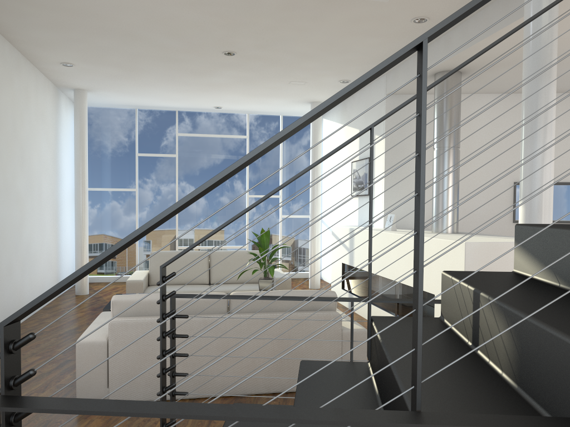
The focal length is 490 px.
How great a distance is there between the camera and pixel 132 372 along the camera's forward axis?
8.58 ft

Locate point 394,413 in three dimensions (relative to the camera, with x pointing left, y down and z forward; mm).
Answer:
(-180, 308, 810)

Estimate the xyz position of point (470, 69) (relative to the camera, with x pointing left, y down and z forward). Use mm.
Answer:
(-1528, -1294, 4073)

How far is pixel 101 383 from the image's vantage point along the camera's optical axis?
8.54 feet

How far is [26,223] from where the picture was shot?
4547 millimetres

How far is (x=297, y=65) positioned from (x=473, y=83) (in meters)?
1.63

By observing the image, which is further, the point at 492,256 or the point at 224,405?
the point at 492,256

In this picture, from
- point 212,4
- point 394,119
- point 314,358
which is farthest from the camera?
point 394,119

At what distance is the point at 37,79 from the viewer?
4.89m

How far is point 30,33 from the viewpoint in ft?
12.7

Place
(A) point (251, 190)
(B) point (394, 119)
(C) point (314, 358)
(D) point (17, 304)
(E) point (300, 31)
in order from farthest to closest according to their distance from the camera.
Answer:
(A) point (251, 190) → (B) point (394, 119) → (D) point (17, 304) → (E) point (300, 31) → (C) point (314, 358)

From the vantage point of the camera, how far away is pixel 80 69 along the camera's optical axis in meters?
4.90

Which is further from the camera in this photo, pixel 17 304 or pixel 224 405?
pixel 17 304

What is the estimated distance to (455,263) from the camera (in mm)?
3155

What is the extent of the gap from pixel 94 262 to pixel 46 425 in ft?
6.26

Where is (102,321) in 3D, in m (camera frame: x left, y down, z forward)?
(1.11, 0.58, 3.00)

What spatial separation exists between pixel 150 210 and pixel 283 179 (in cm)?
197

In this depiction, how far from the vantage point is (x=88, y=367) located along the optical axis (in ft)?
8.49

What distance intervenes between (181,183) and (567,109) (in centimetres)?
481

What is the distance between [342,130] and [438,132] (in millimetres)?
2297

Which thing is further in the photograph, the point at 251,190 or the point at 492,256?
the point at 251,190

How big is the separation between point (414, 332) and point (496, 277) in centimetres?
83

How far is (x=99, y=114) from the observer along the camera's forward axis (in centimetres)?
676
